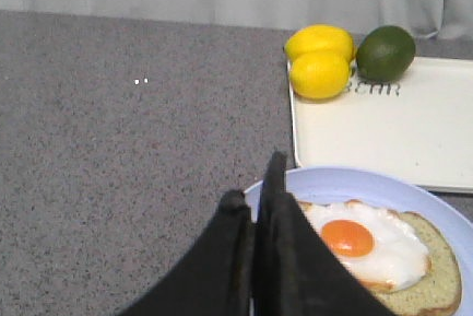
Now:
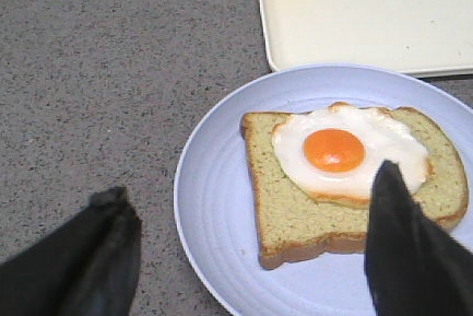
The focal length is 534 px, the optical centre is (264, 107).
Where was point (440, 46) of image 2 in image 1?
[445, 167]
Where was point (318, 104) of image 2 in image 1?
[336, 199]
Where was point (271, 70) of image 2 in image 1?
[297, 166]
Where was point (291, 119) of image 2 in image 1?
[311, 208]
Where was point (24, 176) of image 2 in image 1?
[77, 228]
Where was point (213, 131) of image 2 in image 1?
hidden
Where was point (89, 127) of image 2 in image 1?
[136, 195]
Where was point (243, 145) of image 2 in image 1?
hidden
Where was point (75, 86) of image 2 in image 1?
[128, 160]
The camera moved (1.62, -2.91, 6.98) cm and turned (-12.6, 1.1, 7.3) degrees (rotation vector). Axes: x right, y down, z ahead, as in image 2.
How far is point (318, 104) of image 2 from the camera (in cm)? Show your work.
Match in image 1: (336, 199)
Lens distortion: small
Without the rotation = (336, 199) rotated by (12.6, -1.1, -7.3) degrees = (328, 72)
Parallax in y = 72 − 104 = -32 px
Pixels from centre = 72 − 107 = -35 px
Depth = (focal length × move down − pixels from centre × move ahead) ÷ parallax = (534 × (-2.91) − (-35) × 6.98) ÷ (-32) = (-1553.94 − (-244.3)) ÷ (-32) = -1309.64 ÷ (-32) = 40.9 cm
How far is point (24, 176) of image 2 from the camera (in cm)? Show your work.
Match in image 1: (77, 228)
Lens distortion: small
Without the rotation = (77, 228) rotated by (12.6, -1.1, -7.3) degrees = (80, 132)
Parallax in x = 80 − 24 = 56 px
Pixels from centre = 80 − 264 = -184 px
Depth = (focal length × move right − pixels from centre × move ahead) ÷ parallax = (534 × 1.62 − (-184) × 6.98) ÷ 56 = (865.08 − (-1284.32)) ÷ 56 = 2149.4 ÷ 56 = 38.4 cm
